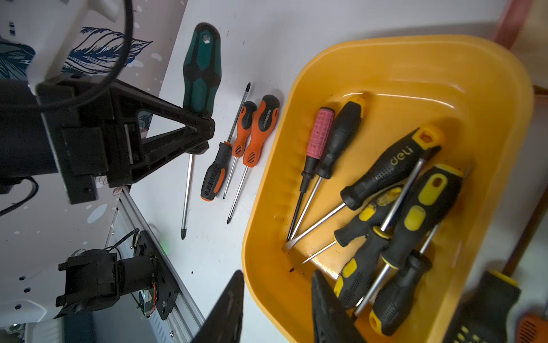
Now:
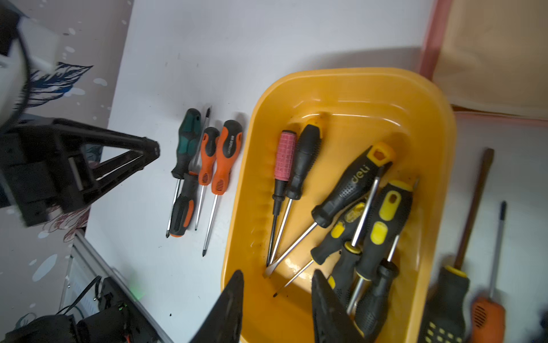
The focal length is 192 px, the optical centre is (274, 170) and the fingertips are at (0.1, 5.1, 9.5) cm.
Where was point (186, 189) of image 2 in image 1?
[220, 157]
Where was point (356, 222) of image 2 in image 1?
[389, 206]
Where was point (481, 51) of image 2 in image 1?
out of view
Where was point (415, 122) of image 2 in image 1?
[476, 104]
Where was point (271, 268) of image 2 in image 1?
[291, 244]
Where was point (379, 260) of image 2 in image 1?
[410, 249]
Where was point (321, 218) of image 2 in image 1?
[350, 198]
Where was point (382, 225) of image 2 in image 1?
[420, 210]
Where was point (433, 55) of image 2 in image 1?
[512, 30]
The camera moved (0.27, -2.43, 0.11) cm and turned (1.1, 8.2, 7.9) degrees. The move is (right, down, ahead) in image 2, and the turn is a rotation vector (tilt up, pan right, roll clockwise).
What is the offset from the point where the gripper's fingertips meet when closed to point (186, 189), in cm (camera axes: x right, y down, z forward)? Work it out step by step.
Match in image 1: (220, 157)
Lens distortion: small, but non-square pixels can throw off triangulation
Estimated depth ≈ 29.2 cm
Right of the camera = (x - centre x) × depth / focal length = (186 - 274) × 29.2 / 192 = -13.4 cm
Down from the camera = (y - centre y) × depth / focal length = (189 - 170) × 29.2 / 192 = 2.9 cm
Offset = (right, down, depth) - fingertips = (-13.4, 2.9, 29.2) - (0.1, 5.1, 9.5) = (-13.5, -2.2, 19.7) cm
Is that point where the fingertips would close? no
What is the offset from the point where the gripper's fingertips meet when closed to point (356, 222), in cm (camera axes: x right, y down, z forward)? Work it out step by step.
Match in image 1: (389, 206)
Lens distortion: small
Without the rotation = (389, 206) rotated by (-1.1, -8.2, -7.9) degrees = (358, 194)
Disparity in y = 194 - 222 = -28 px
Pixels from centre = 194 - 170 = 24 px
Depth = (focal length × move down - pixels from centre × move ahead) / disparity = (192 × (-2.43) - 24 × 0.11) / (-28) = (-466.56 - 2.64) / (-28) = -469.2 / (-28) = 16.8 cm
Right of the camera ≈ 7.2 cm
Down from the camera ≈ 4.2 cm
Offset = (right, down, depth) - fingertips = (7.2, 4.2, 16.8) - (0.1, 5.1, 9.5) = (7.1, -0.9, 7.3) cm
Is that point where the fingertips would close? no
